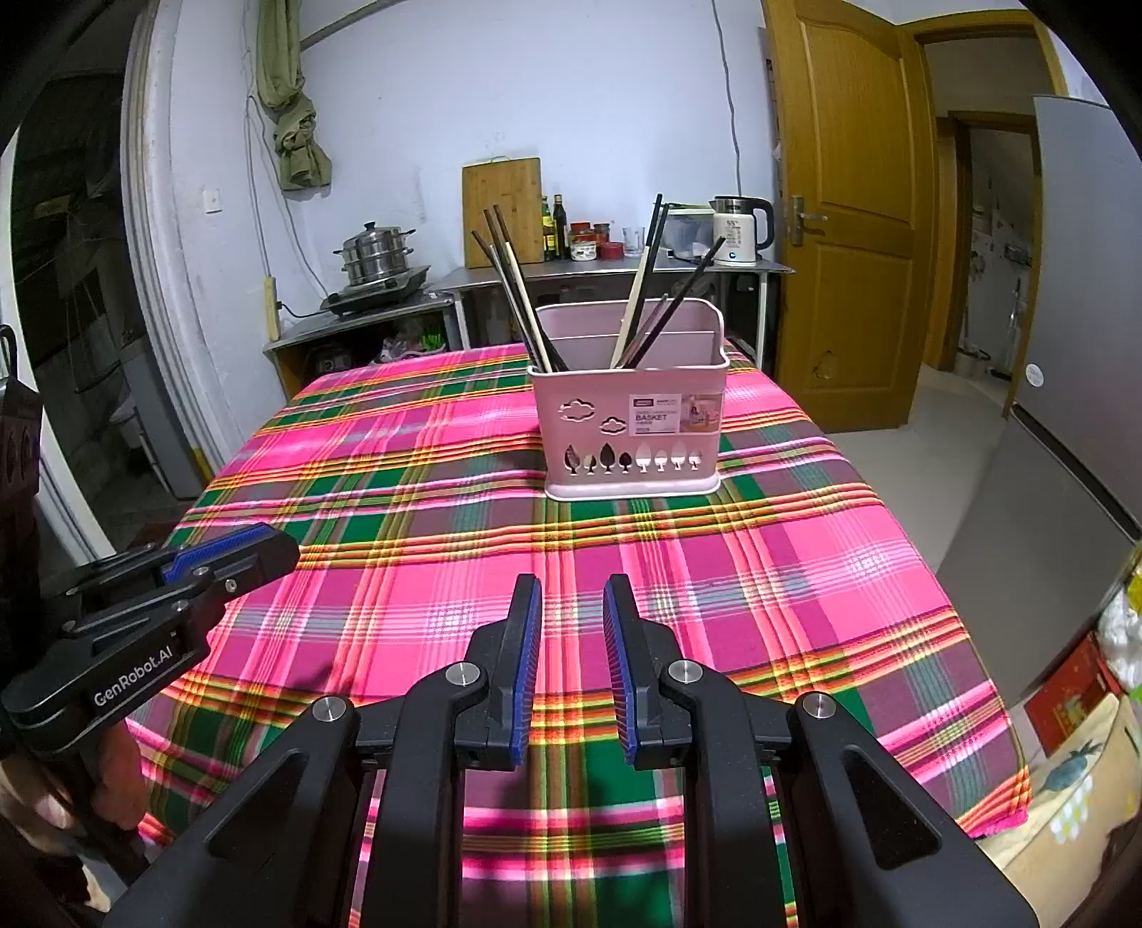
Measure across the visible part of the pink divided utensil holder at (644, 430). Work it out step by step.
Actual span ≈ 13.8 cm
Edges: (537, 404), (724, 394)
Span in the image = √((724 - 537)² + (404 - 394)²) = 187 px
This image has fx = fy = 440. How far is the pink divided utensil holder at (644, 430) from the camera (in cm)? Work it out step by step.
Depth = focal length · actual span / span in the image = 440 · 13.8 / 187 = 32.5 cm
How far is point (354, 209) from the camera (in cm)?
143.7
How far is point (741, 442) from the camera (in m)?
0.41
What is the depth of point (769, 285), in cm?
138.7
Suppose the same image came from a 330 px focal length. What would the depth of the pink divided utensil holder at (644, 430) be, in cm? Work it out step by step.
Depth = focal length · actual span / span in the image = 330 · 13.8 / 187 = 24.4 cm
